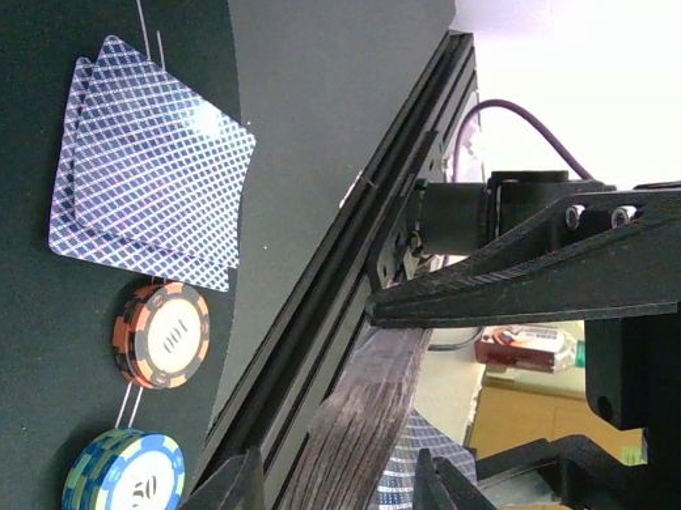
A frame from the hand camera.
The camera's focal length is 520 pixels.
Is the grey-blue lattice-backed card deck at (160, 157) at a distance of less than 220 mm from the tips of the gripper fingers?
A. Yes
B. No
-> A
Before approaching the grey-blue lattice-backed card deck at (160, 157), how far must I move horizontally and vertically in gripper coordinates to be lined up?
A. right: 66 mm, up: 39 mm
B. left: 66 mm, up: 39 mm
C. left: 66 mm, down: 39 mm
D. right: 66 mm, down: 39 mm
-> B
